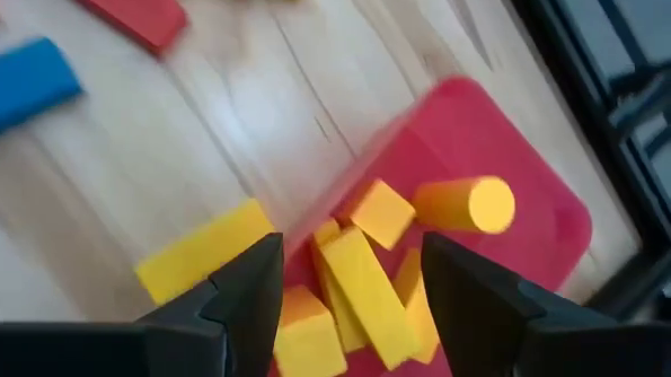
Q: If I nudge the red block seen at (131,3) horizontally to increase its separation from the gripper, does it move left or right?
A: Left
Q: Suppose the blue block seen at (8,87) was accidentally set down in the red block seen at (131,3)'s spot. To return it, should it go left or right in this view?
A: Left
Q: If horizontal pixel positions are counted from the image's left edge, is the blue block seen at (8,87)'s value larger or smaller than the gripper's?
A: Smaller
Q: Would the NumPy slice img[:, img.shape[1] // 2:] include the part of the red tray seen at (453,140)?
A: Yes
